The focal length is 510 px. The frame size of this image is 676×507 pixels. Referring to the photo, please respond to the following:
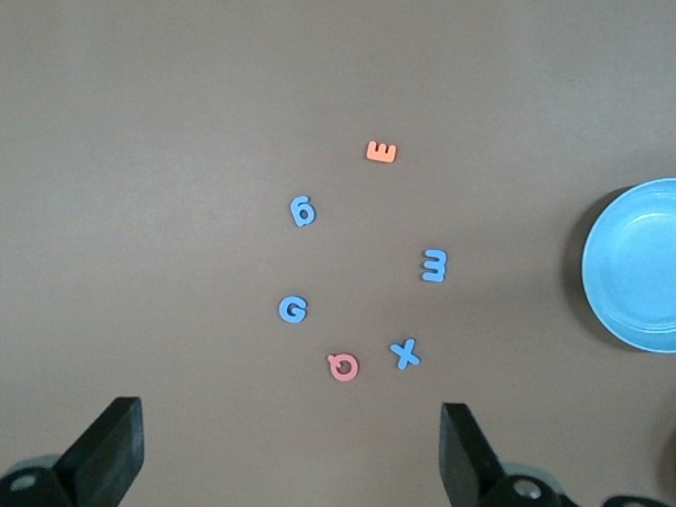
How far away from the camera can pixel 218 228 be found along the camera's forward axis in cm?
60.2

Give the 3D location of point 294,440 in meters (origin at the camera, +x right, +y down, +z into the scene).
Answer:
(-0.054, 0.228, 0.625)

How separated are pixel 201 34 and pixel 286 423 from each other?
1.561 ft

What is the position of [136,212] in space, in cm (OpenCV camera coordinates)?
(-24.2, -4.9, 60.0)

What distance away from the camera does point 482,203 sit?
23.49 inches

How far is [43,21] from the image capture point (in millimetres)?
580

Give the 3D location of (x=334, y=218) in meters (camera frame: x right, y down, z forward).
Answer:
(-0.004, -0.042, 0.599)

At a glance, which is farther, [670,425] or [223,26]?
[670,425]

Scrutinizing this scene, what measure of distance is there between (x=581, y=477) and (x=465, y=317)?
24.1 cm

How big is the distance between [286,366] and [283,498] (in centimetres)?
16.7

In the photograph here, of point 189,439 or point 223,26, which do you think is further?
point 189,439

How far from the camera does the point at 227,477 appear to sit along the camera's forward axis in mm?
630

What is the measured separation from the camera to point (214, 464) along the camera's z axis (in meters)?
0.629

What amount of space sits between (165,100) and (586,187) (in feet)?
1.653

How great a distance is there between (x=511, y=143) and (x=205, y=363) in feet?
1.471

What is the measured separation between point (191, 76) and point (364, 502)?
554mm

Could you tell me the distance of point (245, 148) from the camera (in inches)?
23.33

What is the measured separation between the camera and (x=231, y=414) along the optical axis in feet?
2.043

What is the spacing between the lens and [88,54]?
0.583m

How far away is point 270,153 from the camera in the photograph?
23.34 inches

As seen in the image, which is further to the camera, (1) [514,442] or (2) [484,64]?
(1) [514,442]
